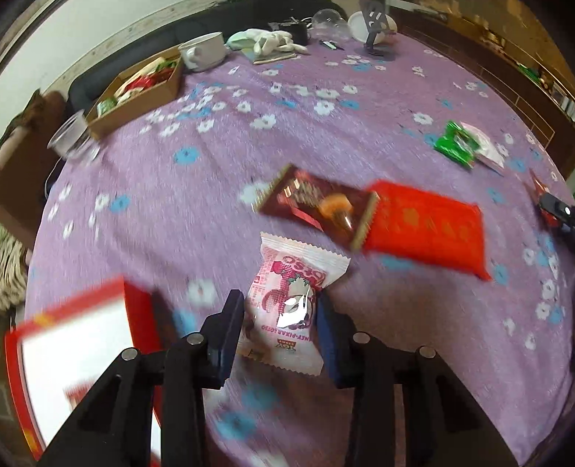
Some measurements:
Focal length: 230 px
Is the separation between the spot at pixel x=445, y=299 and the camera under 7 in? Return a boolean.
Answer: true
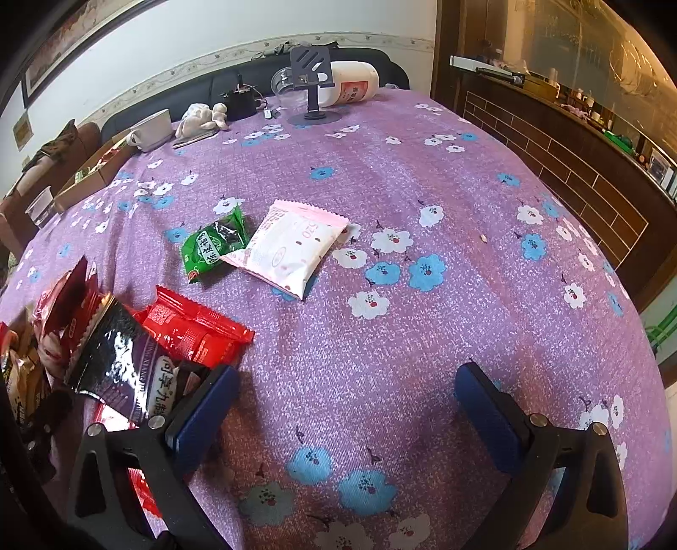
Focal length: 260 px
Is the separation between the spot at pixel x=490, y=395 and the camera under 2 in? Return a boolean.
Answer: false
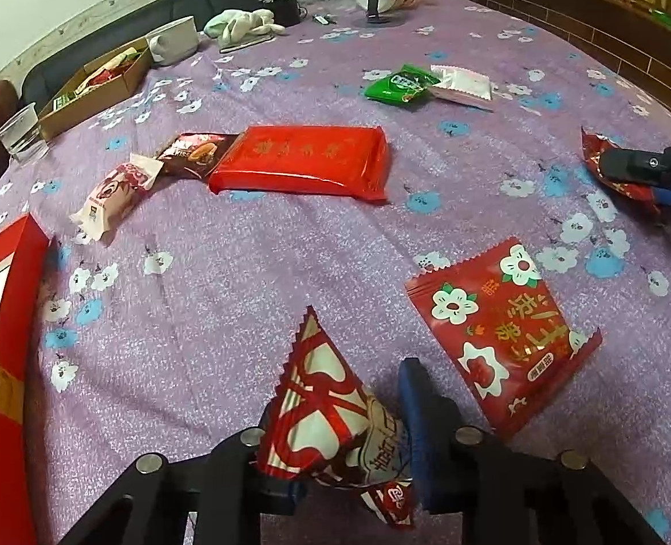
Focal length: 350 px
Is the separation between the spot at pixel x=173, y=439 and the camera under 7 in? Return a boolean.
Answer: true
